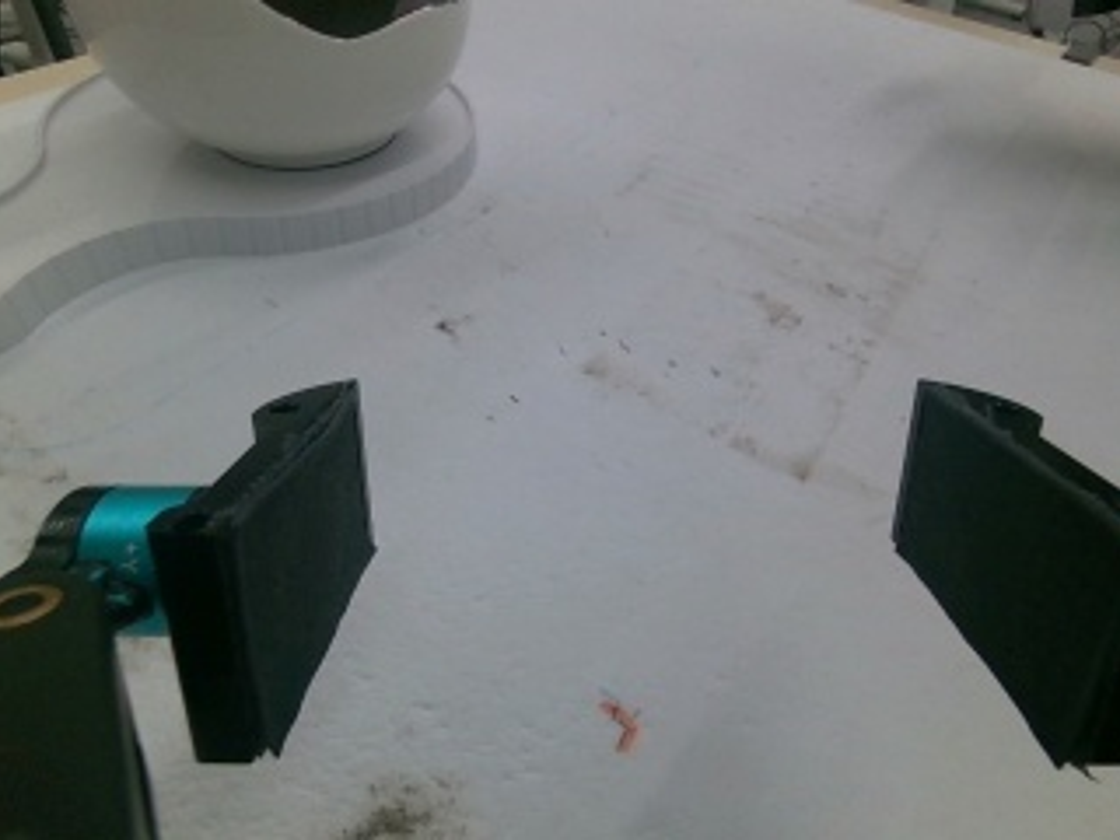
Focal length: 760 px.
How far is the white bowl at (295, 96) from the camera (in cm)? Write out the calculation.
Physical span ≈ 10.6 cm
Edges: (120, 84), (442, 84)
Apparent span = 442 - 120 = 322 px
Distance = focal length · physical span / apparent span = 760 · 10.6 / 322 = 25.0 cm
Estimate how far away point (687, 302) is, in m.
0.269
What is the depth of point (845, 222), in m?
0.321
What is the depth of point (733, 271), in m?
0.287
